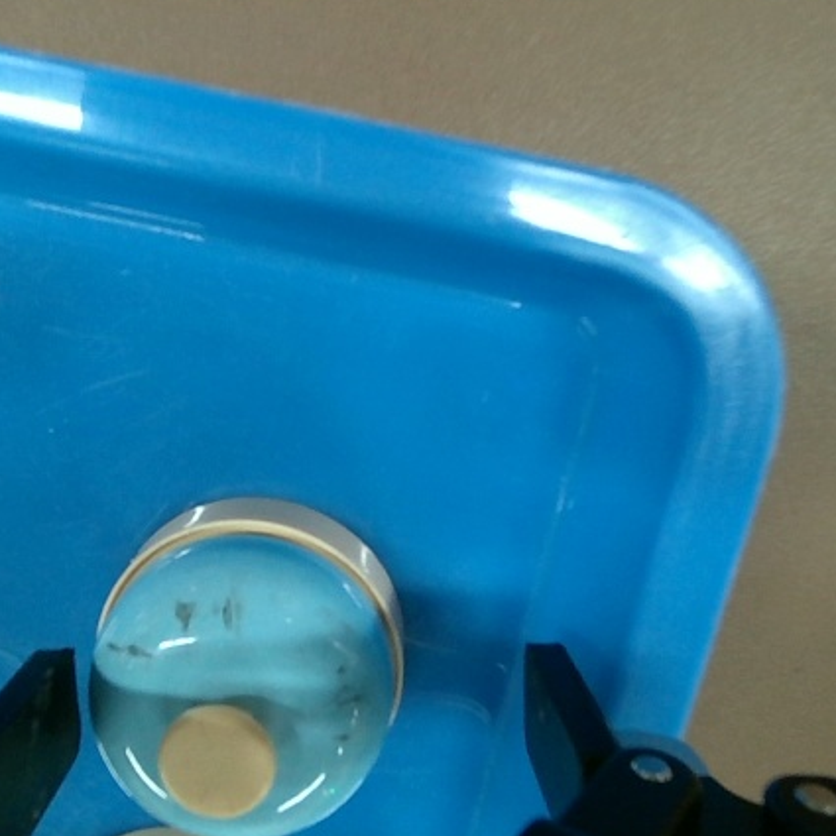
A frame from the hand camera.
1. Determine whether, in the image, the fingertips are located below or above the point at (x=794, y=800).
above
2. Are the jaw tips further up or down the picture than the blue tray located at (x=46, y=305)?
down
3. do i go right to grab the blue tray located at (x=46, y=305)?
no
